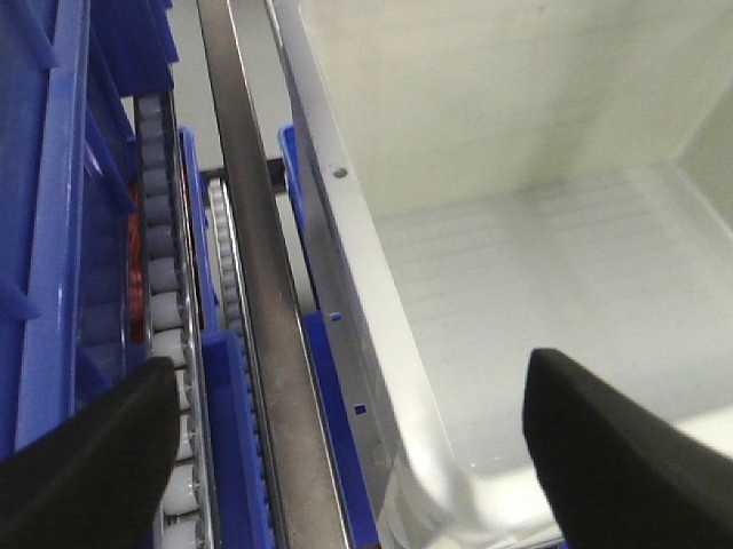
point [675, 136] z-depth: 0.525 metres
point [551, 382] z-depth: 0.109 metres
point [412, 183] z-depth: 0.478 metres
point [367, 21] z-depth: 0.336 metres
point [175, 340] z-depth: 0.460 metres
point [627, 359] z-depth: 0.443 metres
